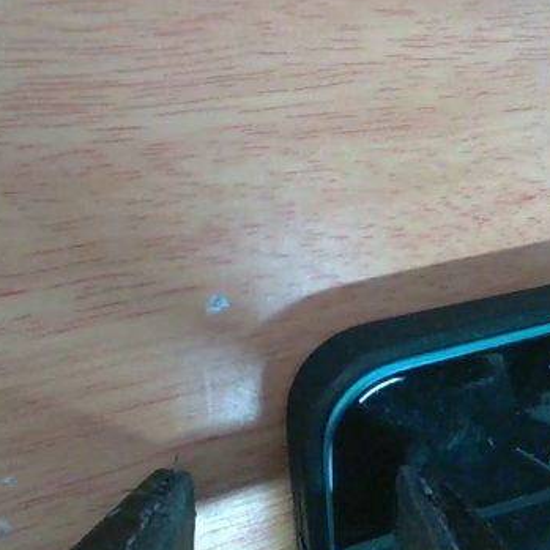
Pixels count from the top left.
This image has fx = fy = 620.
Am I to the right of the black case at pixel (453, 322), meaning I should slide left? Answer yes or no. No.
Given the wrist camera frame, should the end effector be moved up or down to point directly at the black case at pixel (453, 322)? Up.
